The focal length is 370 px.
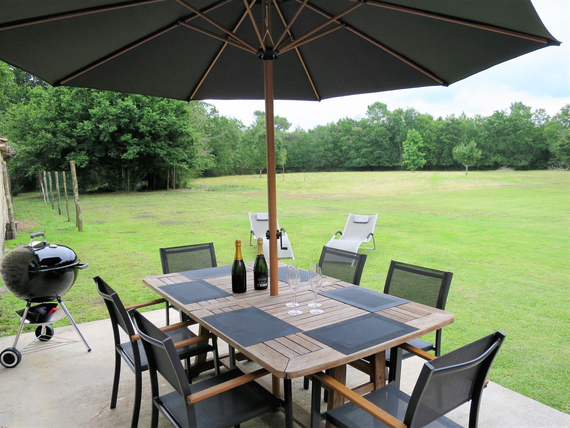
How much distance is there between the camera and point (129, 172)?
19281mm

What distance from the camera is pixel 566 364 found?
10.8 feet

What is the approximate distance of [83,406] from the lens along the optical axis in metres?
2.40

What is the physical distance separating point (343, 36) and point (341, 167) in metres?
23.2

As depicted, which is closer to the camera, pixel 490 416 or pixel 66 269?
pixel 490 416

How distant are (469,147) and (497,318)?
1865 cm

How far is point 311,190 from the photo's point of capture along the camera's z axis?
22.0 meters

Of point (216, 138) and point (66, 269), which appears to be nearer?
point (66, 269)

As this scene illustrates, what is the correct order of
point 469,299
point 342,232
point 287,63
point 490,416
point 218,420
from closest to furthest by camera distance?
point 218,420, point 490,416, point 287,63, point 469,299, point 342,232

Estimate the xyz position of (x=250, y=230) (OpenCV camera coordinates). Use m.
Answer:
(-1.02, 0.48, 10.85)

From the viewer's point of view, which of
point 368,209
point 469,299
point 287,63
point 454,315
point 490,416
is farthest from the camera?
point 368,209

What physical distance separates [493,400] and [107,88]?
3.36m

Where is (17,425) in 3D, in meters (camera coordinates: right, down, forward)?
(-1.60, 1.26, 2.23)

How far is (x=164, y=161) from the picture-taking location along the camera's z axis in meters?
19.4

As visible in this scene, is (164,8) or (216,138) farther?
(216,138)

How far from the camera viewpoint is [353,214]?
7.32 m

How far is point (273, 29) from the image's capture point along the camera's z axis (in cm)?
253

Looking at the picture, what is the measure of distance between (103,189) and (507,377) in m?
20.1

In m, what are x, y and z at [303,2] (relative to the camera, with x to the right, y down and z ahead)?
(0.09, -1.03, 1.81)

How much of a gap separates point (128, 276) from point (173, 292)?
4.26m

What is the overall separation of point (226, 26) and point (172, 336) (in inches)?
81.6

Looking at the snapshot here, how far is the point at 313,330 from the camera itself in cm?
177

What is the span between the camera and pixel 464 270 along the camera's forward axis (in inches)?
253
